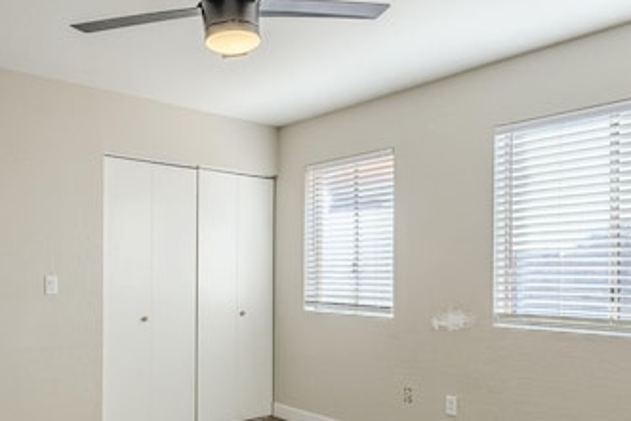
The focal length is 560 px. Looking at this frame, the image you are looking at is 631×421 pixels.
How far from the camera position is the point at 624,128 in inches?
122

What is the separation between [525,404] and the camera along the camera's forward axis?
10.6 feet

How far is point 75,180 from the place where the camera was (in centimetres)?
370

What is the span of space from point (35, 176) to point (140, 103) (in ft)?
3.16

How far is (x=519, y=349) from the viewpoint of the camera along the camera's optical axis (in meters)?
3.31

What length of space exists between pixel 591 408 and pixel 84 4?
330cm

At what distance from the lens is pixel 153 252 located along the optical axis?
416 centimetres

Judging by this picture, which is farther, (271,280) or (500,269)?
(271,280)

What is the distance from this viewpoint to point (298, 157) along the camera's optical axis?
191 inches

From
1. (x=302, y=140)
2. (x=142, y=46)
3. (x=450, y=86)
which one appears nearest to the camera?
(x=142, y=46)

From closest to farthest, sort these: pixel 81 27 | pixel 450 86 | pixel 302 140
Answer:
pixel 81 27 → pixel 450 86 → pixel 302 140

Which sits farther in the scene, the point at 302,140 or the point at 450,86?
the point at 302,140

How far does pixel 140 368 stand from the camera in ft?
13.0

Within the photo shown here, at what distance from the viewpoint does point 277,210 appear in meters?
5.00

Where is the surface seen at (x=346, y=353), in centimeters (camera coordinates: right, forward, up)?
(23, 427, -113)

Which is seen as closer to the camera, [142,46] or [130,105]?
[142,46]

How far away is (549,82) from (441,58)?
0.62 metres

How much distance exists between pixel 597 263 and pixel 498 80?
1.24 metres

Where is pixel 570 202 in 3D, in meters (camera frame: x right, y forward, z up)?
(1.41, 3.24, 0.02)

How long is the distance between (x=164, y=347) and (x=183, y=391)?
400 mm

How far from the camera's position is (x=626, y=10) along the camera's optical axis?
117 inches

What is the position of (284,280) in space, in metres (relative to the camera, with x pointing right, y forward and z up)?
(-0.28, 4.86, -0.64)

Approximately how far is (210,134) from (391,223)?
1.63 metres
